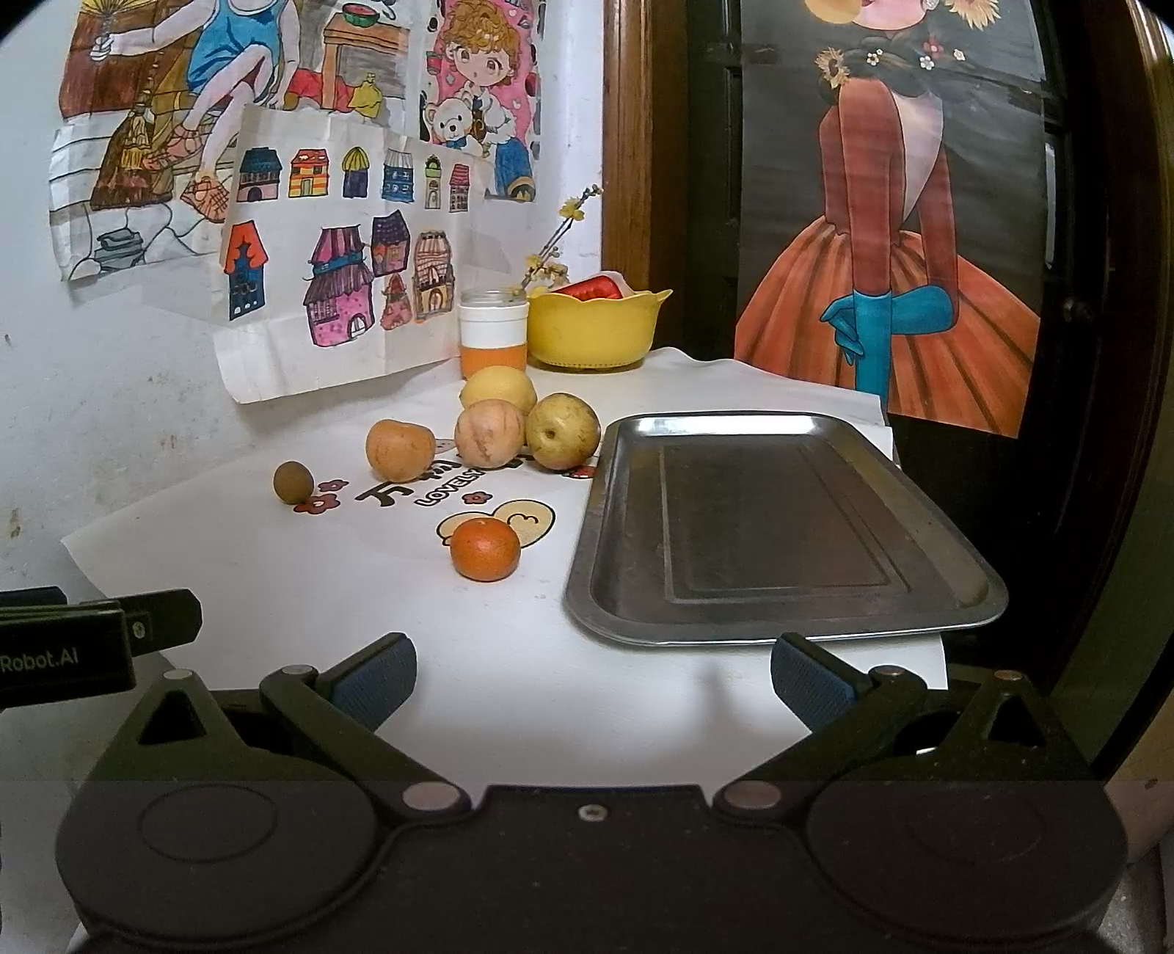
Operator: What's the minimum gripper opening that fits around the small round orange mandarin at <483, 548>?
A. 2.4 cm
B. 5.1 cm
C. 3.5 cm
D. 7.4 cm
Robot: C.
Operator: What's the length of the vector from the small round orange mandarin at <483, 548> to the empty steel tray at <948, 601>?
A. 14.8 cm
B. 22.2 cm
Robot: B.
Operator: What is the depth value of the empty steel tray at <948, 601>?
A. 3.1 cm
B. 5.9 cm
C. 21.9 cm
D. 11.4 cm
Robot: C.
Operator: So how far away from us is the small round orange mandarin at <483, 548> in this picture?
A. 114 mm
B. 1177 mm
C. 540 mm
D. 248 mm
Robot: D.
